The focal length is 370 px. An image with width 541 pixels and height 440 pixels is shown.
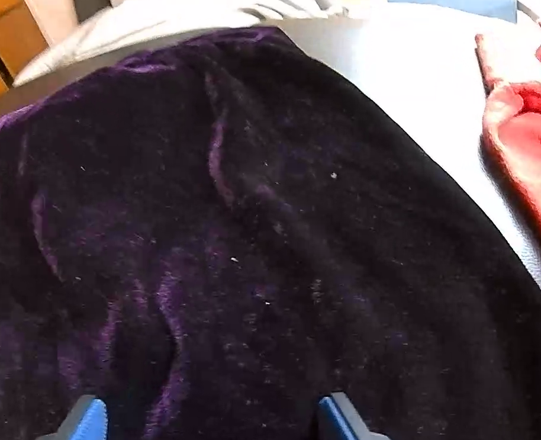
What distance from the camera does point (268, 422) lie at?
5.65 inches

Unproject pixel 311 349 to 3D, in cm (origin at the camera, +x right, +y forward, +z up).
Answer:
(2.1, 16.7, -6.1)

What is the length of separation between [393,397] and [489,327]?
2.69 inches

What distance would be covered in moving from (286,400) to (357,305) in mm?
59

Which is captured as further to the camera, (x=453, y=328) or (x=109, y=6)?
(x=109, y=6)

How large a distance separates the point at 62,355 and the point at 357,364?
0.514ft

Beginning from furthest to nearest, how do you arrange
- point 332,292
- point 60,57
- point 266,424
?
point 60,57 > point 332,292 > point 266,424

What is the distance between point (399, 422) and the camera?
13.6 cm

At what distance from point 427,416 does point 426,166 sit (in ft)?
0.504

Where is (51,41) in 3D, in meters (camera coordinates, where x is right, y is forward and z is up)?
(-0.856, 1.210, 0.817)

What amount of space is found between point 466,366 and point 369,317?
0.058 meters

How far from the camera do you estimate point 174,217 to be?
0.220 metres

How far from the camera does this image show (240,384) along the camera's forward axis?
0.156 meters

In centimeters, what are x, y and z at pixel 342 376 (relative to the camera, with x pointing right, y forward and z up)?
(3.5, 15.6, -7.0)

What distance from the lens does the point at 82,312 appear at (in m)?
0.182

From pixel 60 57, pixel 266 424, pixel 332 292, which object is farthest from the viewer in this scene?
pixel 60 57

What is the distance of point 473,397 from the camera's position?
0.459 ft

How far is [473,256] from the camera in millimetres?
189

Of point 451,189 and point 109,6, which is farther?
point 109,6

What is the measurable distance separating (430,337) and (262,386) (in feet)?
0.292

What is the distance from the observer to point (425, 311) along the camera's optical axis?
17.5 centimetres

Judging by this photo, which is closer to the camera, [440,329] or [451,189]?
[440,329]

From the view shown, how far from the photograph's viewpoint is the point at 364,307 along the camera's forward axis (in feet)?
0.579
